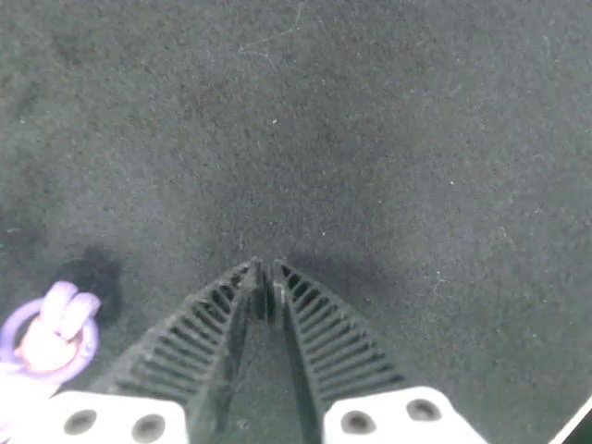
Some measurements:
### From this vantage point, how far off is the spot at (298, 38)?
The spot at (298, 38) sits 0.156 m from the camera.

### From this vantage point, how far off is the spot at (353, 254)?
The spot at (353, 254) sits 0.157 m from the camera.

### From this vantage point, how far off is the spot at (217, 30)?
The spot at (217, 30) sits 0.154 m from the camera.

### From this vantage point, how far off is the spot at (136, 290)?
The spot at (136, 290) sits 0.158 m from the camera.

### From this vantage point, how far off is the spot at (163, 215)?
The spot at (163, 215) sits 0.157 m from the camera.

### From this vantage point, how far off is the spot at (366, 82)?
The spot at (366, 82) sits 0.154 m from the camera.

